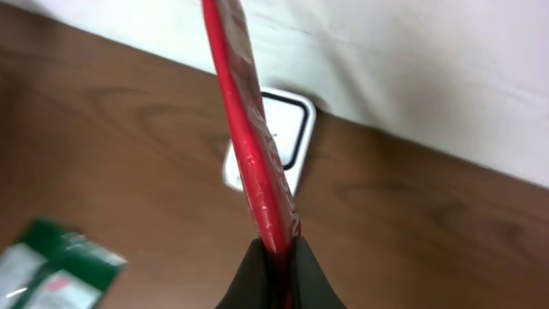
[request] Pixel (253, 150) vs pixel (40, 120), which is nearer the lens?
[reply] pixel (253, 150)
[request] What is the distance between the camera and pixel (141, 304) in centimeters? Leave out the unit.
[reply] 34.6
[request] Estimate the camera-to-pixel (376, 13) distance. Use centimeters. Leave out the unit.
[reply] 26.7
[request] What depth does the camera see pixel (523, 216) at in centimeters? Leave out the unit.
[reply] 39.3
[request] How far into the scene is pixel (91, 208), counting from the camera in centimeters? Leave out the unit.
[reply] 38.2
